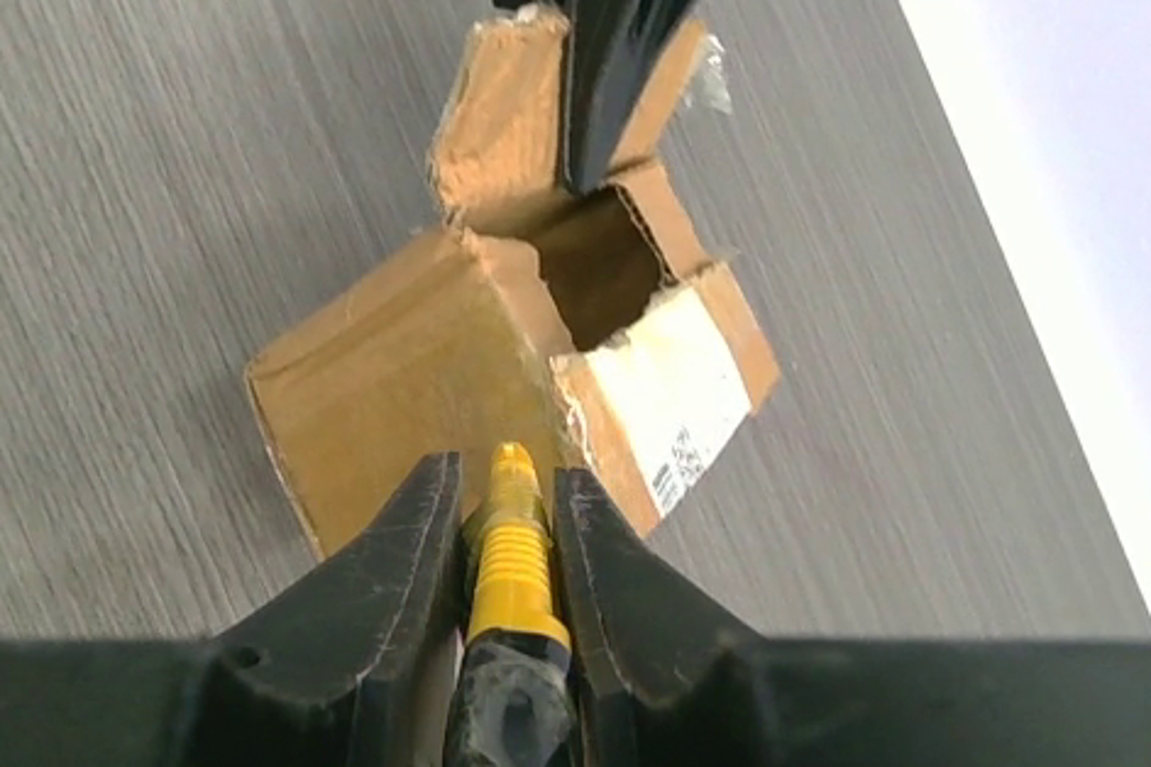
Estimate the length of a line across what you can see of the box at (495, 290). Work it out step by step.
True size ≈ 12.2 cm
Edge pixels: (276, 341), (700, 244)
Size in pixels = √((700 - 276)² + (341 - 244)²) = 435 px
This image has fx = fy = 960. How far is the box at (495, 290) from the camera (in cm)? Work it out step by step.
Distance from the camera = focal length · true size / size in pixels = 960 · 12.2 / 435 = 26.9 cm
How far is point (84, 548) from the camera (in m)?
0.271
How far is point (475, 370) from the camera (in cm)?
20.0
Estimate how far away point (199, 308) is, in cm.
30.9
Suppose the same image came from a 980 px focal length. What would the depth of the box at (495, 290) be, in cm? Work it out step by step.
Distance from the camera = focal length · true size / size in pixels = 980 · 12.2 / 435 = 27.5 cm
